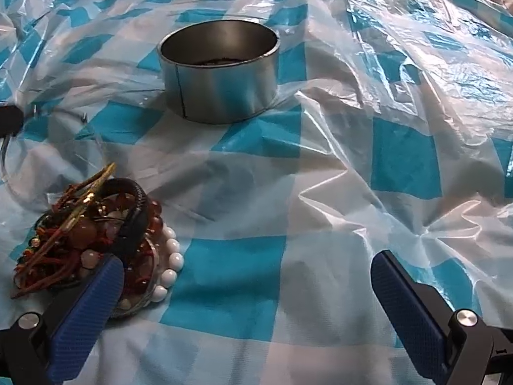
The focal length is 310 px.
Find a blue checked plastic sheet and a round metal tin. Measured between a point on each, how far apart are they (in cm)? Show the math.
Blue checked plastic sheet: at (345, 215), depth: about 15.5 cm
Round metal tin: at (220, 77), depth: about 20.3 cm
Offset in the image plane: about 11.3 cm
Depth offset = 20.3 - 15.5 = 4.8 cm
Total distance = sqrt(offset in the image plane^2 + depth offset^2) = sqrt(11.3^2 + 4.8^2) = 12.3 cm
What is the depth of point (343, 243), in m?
0.137
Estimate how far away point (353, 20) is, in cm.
32.3
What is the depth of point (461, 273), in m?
0.127
